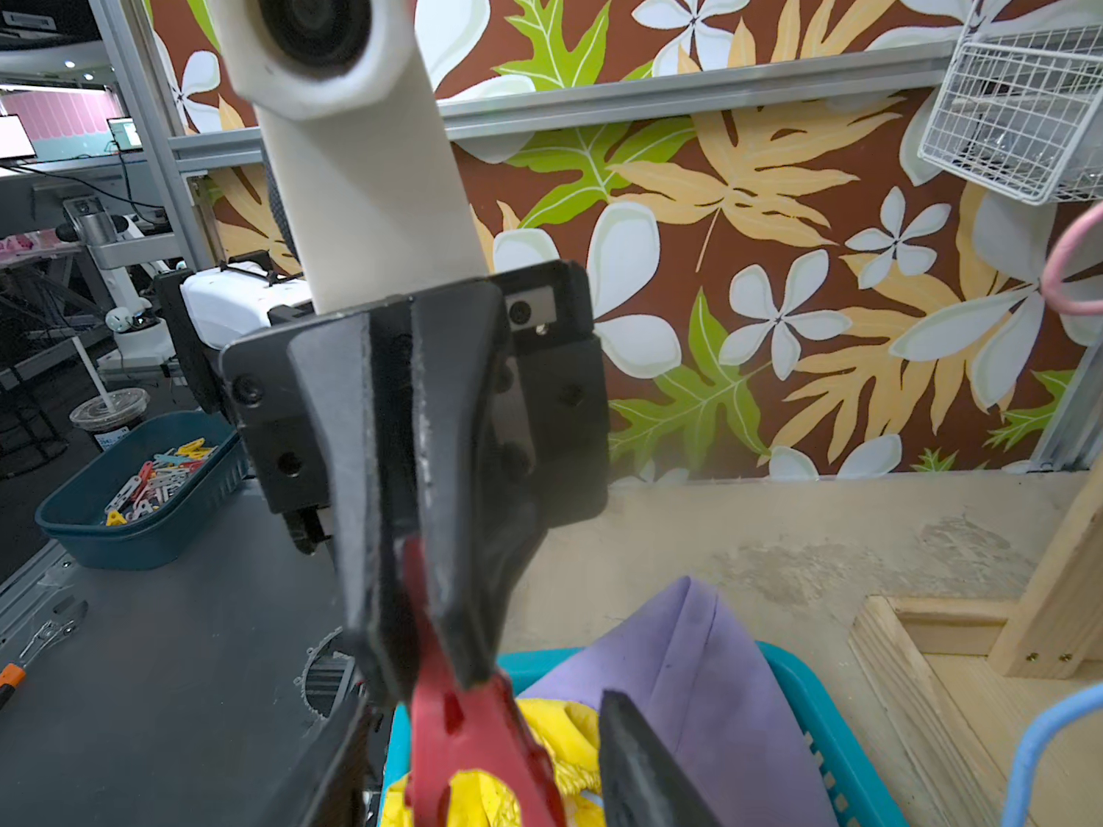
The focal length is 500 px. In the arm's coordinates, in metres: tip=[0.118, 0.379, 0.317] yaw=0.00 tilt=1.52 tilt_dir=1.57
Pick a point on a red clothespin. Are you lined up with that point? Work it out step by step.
Red clothespin: pixel (466, 741)
Spot straight below the gripper: (484, 722)
Gap right in the image ≈ -0.002 m
Gap up in the image ≈ -0.011 m
Image right, in the arm's axes = (cos(yaw), sin(yaw)) = (cos(0.00), sin(0.00)) = (1.000, 0.000)
Image up, in the arm's axes = (-sin(yaw), cos(yaw)) = (0.000, 1.000)
Move = gap right × image right + gap up × image up = -0.002 × (1.000, 0.000) + (-0.011) × (0.000, 1.000) = (-0.002, -0.011) m
Target = tip + move = (0.118, 0.379) + (-0.002, -0.011) = (0.116, 0.368) m
Distance to move = √((-0.002)² + (-0.011)²) = 0.011 m
Lined up (within 0.02 m)? 0.011 < 0.02, so yes
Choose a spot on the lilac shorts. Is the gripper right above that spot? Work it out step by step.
Lilac shorts: pixel (696, 689)
Spot straight below the gripper: (484, 722)
Gap right in the image ≈ 0.108 m
Gap up in the image ≈ 0.124 m
Image right, in the arm's axes = (cos(yaw), sin(yaw)) = (cos(0.00), sin(0.00)) = (1.000, 0.000)
Image up, in the arm's axes = (-sin(yaw), cos(yaw)) = (0.000, 1.000)
Move = gap right × image right + gap up × image up = 0.108 × (1.000, 0.000) + 0.124 × (0.000, 1.000) = (0.108, 0.124) m
Target = tip + move = (0.118, 0.379) + (0.108, 0.124) = (0.226, 0.503) m
Distance to move = √(0.108² + 0.124²) = 0.164 m
Lined up (within 0.02 m)? 0.164 ≥ 0.02, so no
